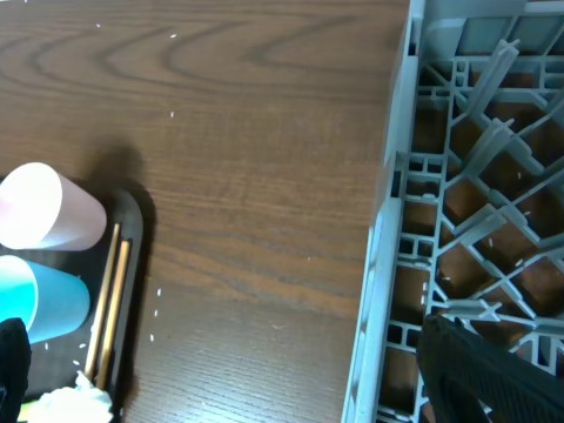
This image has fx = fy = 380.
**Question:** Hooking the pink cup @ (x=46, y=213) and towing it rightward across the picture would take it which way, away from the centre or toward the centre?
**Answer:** toward the centre

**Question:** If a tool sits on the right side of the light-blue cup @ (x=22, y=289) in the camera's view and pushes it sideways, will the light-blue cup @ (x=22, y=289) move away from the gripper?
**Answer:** yes

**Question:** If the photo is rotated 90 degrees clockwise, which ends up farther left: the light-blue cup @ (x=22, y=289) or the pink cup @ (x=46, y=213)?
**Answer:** the light-blue cup

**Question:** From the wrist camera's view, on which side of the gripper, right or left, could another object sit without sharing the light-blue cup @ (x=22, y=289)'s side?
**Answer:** right

